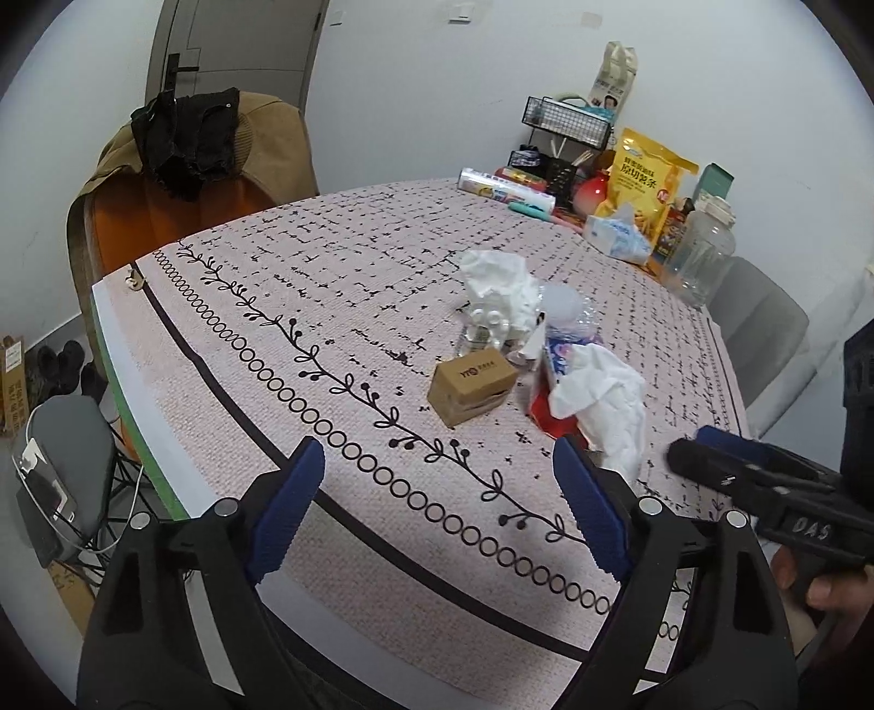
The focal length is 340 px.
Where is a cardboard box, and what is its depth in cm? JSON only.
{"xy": [472, 385], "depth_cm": 18.5}
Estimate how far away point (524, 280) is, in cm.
25.0
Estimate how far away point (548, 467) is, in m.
0.191
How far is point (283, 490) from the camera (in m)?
0.080
